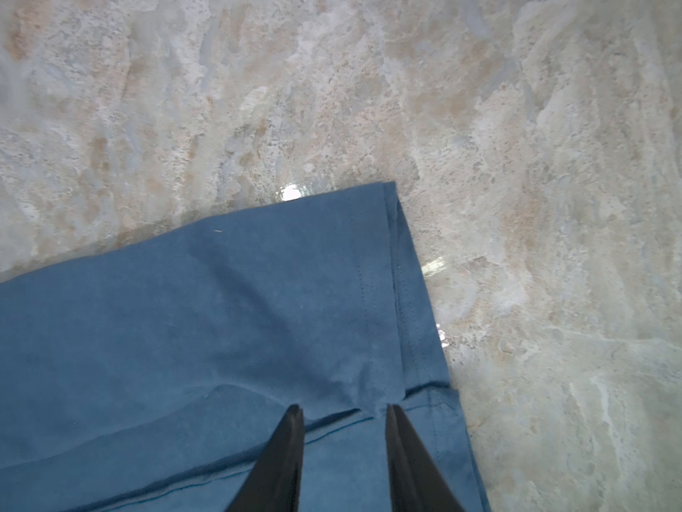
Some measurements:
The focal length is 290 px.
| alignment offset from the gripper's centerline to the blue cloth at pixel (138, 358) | Left: 5.0 inches and down: 1.5 inches. |
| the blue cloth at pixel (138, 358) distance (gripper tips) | 5.8 inches. |
